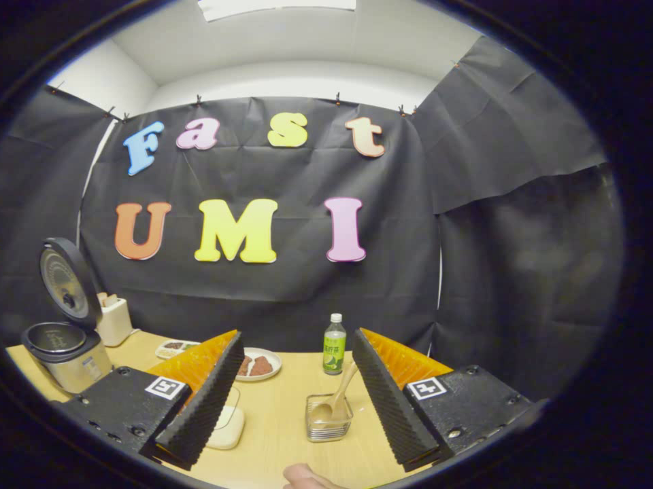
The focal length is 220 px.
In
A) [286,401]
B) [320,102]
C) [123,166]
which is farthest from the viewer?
[320,102]

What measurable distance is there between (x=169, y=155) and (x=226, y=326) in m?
1.055

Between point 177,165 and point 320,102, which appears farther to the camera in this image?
point 320,102

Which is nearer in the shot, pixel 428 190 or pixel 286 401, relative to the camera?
pixel 286 401

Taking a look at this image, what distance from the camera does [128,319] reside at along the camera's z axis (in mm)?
571

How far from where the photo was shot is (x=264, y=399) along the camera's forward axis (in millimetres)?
392

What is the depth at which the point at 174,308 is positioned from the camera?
0.769 m

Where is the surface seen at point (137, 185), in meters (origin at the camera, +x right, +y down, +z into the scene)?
(-0.991, -0.375, 0.808)

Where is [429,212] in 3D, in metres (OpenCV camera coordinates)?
(0.536, -0.187, 1.035)

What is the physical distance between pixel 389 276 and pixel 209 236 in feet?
2.797

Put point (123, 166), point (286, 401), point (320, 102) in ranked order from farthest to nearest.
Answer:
point (320, 102)
point (123, 166)
point (286, 401)

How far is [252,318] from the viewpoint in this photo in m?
0.860

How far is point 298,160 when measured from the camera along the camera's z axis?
1034 mm

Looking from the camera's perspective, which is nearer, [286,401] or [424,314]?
[286,401]

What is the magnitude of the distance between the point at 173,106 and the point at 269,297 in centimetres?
150.9

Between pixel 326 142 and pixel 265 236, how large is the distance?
0.657 metres

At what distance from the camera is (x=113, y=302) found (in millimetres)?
506

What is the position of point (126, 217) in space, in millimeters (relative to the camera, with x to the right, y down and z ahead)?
(-1008, -168, 767)

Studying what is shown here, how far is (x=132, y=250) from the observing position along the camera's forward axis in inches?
29.65

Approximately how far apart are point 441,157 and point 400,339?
3.450ft

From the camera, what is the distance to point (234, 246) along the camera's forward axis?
2.944 feet

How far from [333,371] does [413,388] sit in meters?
0.596

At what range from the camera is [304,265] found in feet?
3.100
